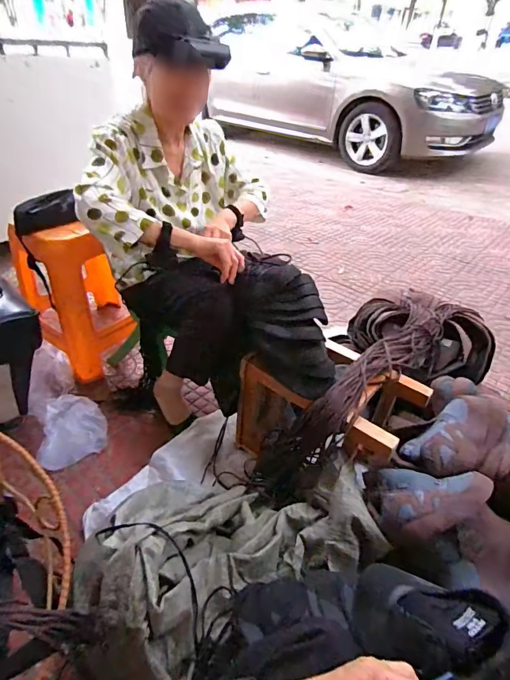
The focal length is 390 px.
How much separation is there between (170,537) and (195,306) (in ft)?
1.770

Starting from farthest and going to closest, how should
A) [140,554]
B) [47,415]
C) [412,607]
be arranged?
[47,415], [140,554], [412,607]

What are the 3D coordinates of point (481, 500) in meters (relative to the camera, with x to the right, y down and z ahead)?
(0.396, 0.280, 0.683)

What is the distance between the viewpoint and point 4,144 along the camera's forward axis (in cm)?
161.1

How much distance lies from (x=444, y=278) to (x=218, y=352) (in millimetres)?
1423

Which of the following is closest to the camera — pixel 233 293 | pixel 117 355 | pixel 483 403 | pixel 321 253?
pixel 483 403

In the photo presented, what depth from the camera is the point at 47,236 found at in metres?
1.096

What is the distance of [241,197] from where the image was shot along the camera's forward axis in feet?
3.562

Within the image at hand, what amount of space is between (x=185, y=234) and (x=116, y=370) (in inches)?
27.24

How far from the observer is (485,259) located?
2.131 metres

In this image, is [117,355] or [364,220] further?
[364,220]

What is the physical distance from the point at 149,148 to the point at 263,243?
4.155ft

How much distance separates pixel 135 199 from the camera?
2.924 feet

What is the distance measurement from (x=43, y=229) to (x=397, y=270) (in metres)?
1.594

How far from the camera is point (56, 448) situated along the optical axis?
1.037m

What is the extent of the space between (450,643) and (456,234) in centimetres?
242.4

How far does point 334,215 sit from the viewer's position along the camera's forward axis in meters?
2.573

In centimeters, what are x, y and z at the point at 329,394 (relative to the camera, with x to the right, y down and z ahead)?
(15.7, 11.5, 82.1)

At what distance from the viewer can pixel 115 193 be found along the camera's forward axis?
783 millimetres

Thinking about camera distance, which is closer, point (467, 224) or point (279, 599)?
point (279, 599)

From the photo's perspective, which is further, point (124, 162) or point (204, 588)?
point (124, 162)

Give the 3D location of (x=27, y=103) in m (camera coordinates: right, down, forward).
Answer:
(-0.937, -0.971, 1.604)

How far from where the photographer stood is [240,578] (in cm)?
69.3
